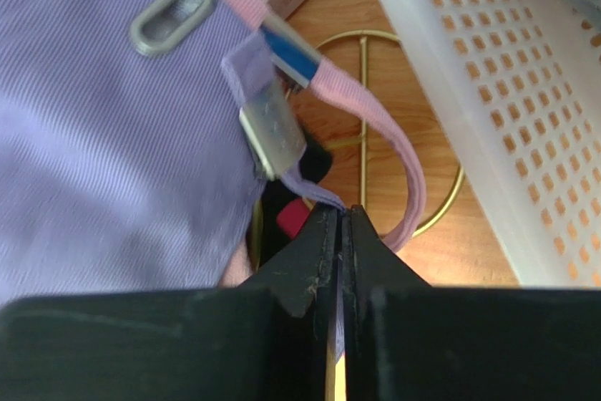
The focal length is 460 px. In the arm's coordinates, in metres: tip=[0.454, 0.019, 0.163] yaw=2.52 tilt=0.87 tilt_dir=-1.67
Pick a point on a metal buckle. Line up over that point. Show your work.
Metal buckle: pixel (269, 126)
Where the gripper would land: (472, 154)
Gap right in the picture ≈ -0.007 m
Gap up in the picture ≈ 0.028 m
Picture right, in the arm's axes = (cos(yaw), sin(yaw)) = (cos(2.52), sin(2.52)) = (-0.813, 0.582)
Picture up, in the arm's axes = (-sin(yaw), cos(yaw)) = (-0.582, -0.813)
Move = gap right × picture right + gap up × picture up = -0.007 × (-0.813, 0.582) + 0.028 × (-0.582, -0.813) = (-0.011, -0.027) m
Goal = tip + move = (0.454, 0.019) + (-0.011, -0.027) = (0.443, -0.008) m
Length of the move = √((-0.011)² + (-0.027)²) = 0.029 m
Lined up already (within 0.02 m)? 0.029 ≥ 0.02, so no
